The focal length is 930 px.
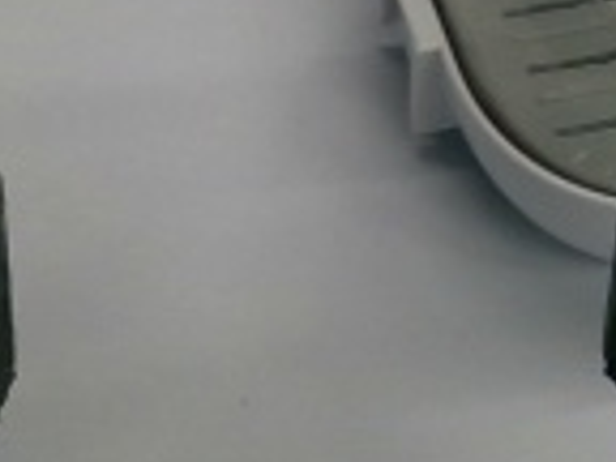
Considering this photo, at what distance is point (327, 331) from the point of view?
17.5 centimetres

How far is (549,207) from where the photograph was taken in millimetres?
167

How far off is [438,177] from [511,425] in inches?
2.21

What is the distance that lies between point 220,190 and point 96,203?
0.025 m

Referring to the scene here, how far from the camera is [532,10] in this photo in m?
0.178

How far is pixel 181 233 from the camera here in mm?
180

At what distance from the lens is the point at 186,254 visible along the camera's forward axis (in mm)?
177

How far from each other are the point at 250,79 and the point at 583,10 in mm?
72

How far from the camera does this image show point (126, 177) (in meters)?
0.184

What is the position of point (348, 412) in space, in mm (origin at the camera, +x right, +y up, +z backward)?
(7, -32, -166)

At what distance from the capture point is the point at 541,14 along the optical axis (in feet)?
0.582

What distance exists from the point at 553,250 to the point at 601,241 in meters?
0.029

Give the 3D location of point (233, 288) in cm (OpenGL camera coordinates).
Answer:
(-1.4, -1.1, -17.5)

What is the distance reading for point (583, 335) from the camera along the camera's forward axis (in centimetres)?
18.7

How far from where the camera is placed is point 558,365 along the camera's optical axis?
0.595ft

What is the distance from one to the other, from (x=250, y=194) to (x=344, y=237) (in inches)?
0.82

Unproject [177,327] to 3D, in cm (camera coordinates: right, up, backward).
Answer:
(-2.4, -1.7, -16.8)
